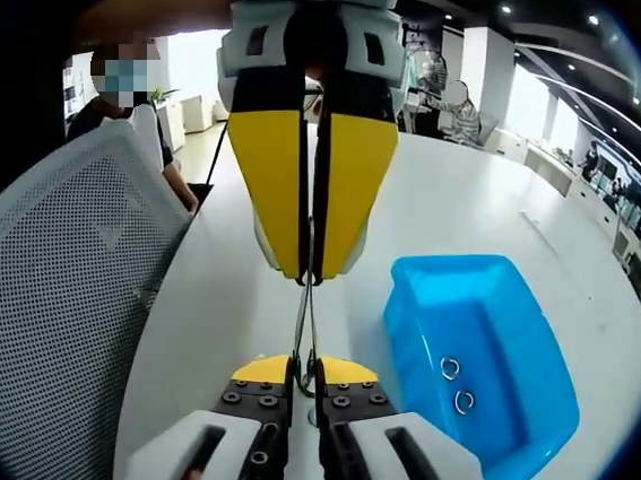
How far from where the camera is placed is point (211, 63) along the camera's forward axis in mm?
3081

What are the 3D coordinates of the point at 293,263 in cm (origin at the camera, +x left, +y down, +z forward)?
(0.7, 0.6, 6.3)

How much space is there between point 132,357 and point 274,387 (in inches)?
6.73

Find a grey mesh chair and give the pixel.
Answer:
[57,290]

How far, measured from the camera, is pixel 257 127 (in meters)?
0.06

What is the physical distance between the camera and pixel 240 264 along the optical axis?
0.21m

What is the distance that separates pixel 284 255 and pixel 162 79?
4850mm

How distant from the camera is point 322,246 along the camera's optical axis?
0.06 meters

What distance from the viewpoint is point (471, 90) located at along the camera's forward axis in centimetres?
285.7

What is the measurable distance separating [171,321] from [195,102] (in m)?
4.16

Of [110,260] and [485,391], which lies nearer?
[485,391]

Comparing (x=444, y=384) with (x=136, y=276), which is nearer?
(x=444, y=384)

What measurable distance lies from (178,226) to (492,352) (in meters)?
0.35

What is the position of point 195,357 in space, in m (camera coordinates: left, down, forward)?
(0.088, 0.082, 0.136)

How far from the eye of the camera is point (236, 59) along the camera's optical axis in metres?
0.06

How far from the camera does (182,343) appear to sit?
0.14m

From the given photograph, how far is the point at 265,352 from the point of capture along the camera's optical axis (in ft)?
0.48

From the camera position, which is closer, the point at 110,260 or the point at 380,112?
the point at 380,112
